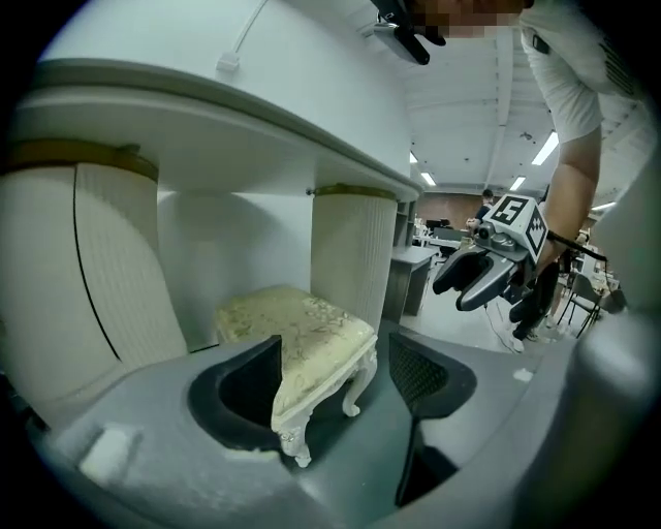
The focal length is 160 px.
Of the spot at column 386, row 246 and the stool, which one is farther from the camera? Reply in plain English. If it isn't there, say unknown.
Between the stool and the spot at column 386, row 246, the greater distance from the camera belongs to the spot at column 386, row 246.
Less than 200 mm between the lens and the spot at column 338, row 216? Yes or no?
No.
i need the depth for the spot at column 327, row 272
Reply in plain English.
From the viewpoint of this photo, the spot at column 327, row 272 is 476 mm away.
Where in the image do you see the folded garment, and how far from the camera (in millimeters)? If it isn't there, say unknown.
unknown
